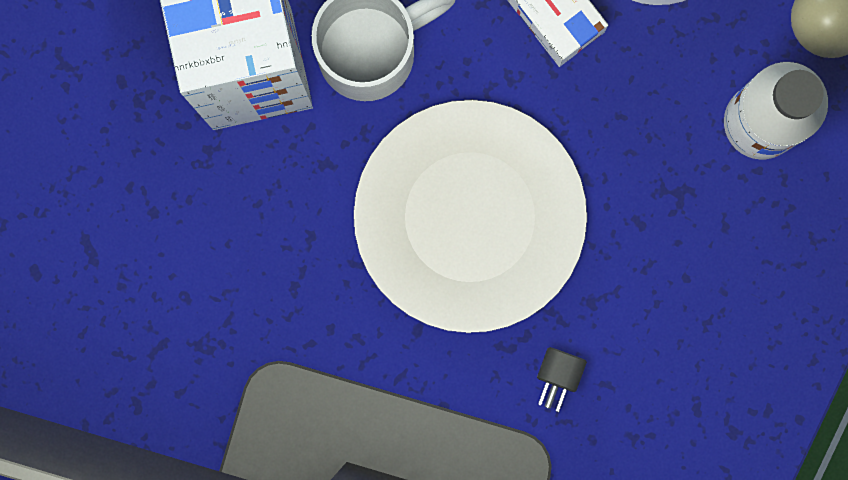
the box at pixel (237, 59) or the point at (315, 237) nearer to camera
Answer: The box at pixel (237, 59).
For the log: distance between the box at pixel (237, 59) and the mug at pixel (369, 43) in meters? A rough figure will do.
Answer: 0.2 m.
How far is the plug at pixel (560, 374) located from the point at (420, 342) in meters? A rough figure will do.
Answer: 0.1 m.
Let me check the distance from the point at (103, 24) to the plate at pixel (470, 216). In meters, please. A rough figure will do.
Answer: 0.3 m.
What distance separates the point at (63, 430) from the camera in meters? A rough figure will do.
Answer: 1.5 m.
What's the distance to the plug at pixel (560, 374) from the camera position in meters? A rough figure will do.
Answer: 1.6 m.
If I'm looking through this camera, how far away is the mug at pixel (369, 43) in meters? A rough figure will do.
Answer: 1.6 m.
